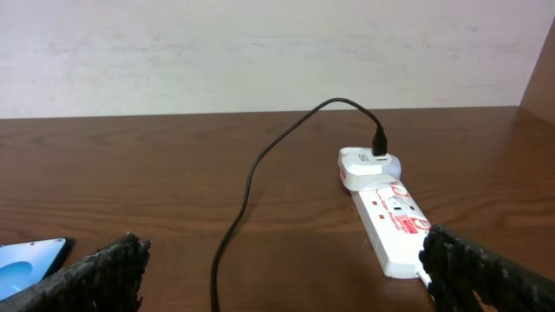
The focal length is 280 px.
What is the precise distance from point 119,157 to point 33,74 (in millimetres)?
297

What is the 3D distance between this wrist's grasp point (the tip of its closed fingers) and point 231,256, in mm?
218

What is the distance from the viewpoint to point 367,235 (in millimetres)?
315

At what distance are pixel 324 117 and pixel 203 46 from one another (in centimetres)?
28.2

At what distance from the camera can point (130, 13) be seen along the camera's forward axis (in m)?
0.514

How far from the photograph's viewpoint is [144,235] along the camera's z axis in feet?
1.059

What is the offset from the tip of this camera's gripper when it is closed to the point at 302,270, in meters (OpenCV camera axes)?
(0.027, 0.080, 0.184)

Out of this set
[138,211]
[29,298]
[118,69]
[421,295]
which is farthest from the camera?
[118,69]

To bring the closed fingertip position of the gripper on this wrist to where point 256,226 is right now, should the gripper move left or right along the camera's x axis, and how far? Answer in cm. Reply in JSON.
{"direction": "left", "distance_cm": 2.2}

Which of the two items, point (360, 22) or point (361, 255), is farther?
point (360, 22)

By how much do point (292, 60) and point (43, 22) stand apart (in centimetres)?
47.0

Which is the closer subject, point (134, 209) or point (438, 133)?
point (134, 209)

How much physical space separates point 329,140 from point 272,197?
182 millimetres

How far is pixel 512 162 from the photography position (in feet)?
1.425

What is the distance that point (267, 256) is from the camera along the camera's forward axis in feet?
0.968

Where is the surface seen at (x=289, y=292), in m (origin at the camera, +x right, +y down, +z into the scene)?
(0.013, 0.127, 0.259)

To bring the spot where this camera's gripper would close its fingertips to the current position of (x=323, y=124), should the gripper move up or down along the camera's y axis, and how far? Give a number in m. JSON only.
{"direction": "up", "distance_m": 0.096}

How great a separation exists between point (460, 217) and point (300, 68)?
1.276ft

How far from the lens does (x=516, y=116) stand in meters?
0.579

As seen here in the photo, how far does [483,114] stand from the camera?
1.940ft

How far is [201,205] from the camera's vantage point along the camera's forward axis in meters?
0.365

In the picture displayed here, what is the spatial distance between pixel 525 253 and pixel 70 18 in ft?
2.506

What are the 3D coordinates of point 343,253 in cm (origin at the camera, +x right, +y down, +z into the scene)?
(7.2, 10.4, 29.5)

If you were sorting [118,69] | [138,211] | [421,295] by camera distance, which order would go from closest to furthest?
[421,295], [138,211], [118,69]

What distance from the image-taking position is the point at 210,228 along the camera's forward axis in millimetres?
330

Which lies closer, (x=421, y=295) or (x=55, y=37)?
(x=421, y=295)

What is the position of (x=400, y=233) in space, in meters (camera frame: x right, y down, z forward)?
(0.126, 0.079, 0.282)
